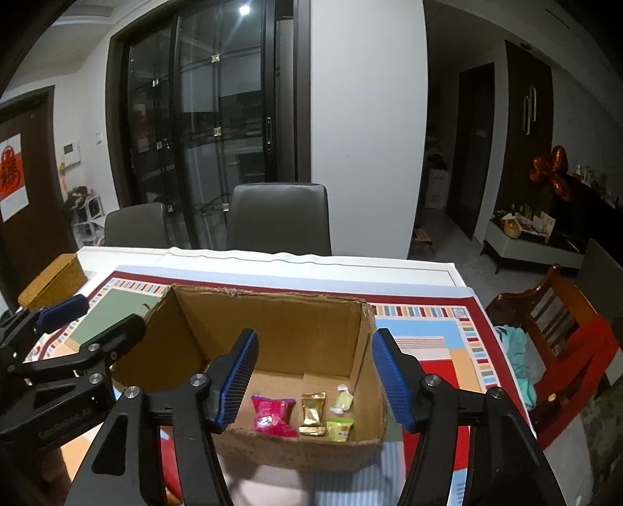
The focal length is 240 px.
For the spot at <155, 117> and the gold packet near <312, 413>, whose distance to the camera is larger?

spot at <155, 117>

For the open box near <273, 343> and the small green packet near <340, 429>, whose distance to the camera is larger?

open box

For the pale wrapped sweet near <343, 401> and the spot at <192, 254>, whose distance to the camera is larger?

spot at <192, 254>

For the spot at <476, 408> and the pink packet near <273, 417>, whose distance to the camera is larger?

pink packet near <273, 417>

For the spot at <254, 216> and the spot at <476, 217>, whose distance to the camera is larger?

spot at <476, 217>

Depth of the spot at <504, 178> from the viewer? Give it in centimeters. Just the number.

162.0

